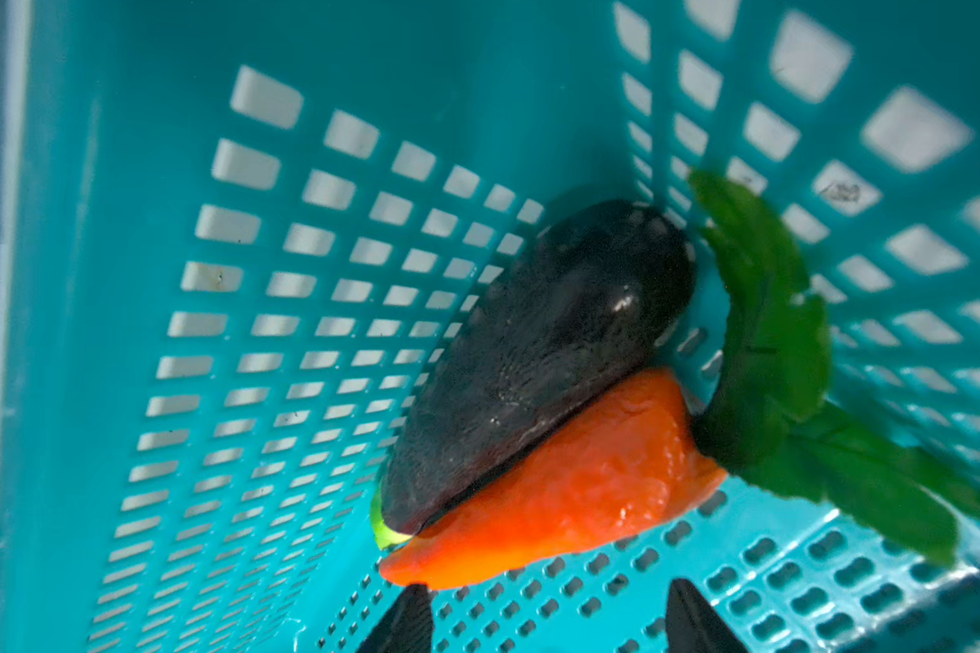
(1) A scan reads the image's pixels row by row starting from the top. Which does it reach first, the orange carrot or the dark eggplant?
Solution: The dark eggplant
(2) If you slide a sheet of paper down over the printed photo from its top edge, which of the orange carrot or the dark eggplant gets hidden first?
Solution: The dark eggplant
